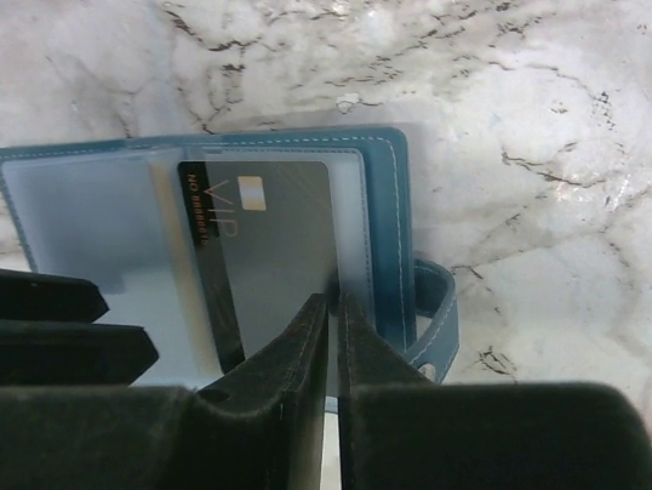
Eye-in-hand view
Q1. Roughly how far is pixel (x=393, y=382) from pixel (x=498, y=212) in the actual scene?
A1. 85 mm

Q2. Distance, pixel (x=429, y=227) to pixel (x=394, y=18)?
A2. 63 mm

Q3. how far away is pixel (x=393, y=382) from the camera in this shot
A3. 79 mm

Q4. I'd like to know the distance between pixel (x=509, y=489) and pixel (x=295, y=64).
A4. 137 mm

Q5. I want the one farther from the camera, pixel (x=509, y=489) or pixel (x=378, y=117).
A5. pixel (x=378, y=117)

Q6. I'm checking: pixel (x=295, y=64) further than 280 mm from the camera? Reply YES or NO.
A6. NO

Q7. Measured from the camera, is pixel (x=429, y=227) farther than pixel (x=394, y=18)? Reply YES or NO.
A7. YES

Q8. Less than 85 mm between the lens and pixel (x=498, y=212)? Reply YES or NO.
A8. NO

